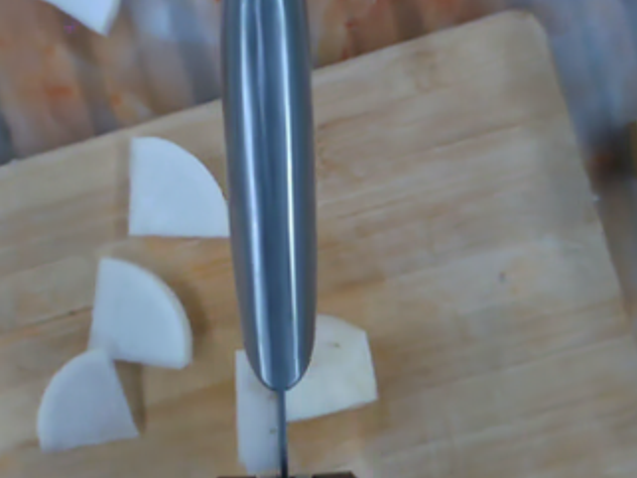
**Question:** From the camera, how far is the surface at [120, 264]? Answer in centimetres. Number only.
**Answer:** 31.8

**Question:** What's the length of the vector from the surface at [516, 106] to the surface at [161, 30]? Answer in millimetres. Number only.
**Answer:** 133

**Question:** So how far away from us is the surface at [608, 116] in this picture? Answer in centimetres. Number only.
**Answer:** 33.3

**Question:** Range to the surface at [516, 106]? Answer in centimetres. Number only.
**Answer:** 31.7

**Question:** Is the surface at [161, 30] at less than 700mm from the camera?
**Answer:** Yes

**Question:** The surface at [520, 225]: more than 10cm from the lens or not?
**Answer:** Yes

